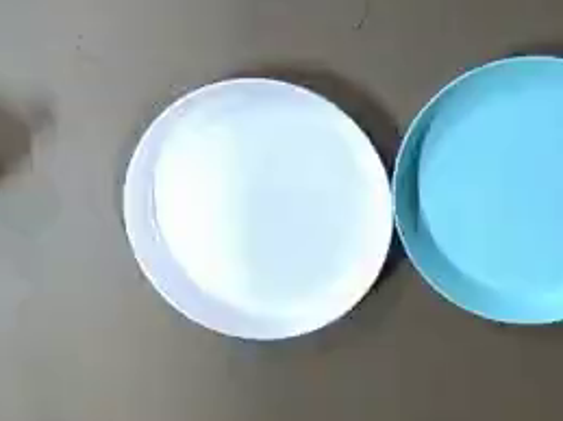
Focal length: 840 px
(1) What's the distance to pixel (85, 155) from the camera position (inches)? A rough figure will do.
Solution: 24 inches.
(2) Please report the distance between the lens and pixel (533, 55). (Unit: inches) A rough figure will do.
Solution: 21 inches.
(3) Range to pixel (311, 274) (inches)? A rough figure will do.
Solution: 24 inches.
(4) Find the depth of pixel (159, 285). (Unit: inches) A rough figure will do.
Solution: 24 inches.
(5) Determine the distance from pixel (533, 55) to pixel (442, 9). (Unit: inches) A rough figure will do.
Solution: 3 inches.
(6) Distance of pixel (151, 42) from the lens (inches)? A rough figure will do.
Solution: 23 inches.
